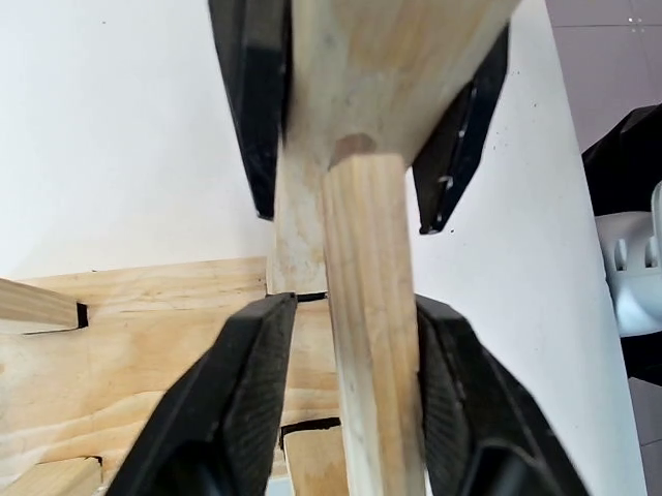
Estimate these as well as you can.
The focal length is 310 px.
<question>Work out how far the crossbar at (367, 311) is from the point at (344, 217). Measure in cm. A rough figure will do. Answer in JSON.</question>
<answer>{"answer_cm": 2}</answer>
<question>Give me the direct distance from the point at (147, 328) to the point at (43, 146). Measure in cm. A rough figure will do. Answer in JSON.</question>
<answer>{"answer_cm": 14}</answer>
<question>Does the camera see the crossbar at (367, 311) from a shorter distance than the point at (43, 146)? Answer in JSON.</question>
<answer>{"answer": true}</answer>
